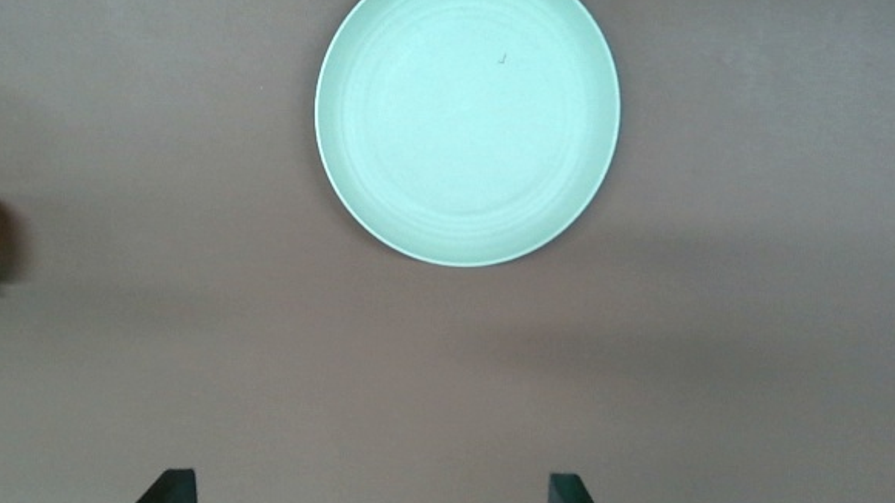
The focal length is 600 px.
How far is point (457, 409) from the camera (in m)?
0.531
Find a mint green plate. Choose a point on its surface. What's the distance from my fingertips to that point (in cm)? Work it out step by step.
Where the fingertips would meet: at (378, 486), depth ~ 16.4 cm
Mint green plate: at (466, 105), depth ~ 46.0 cm
Ahead = object depth - fingertip depth = 46.0 - 16.4 = 29.6 cm
Right of the fingertips ~ 4.9 cm
Down from the fingertips ~ -18.6 cm
Straight-line distance = sqrt(ahead**2 + right**2 + down**2) = sqrt(29.6**2 + 4.9**2 + (-18.6)**2) = 35.3 cm
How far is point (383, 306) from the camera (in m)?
0.508
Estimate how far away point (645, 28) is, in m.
0.443
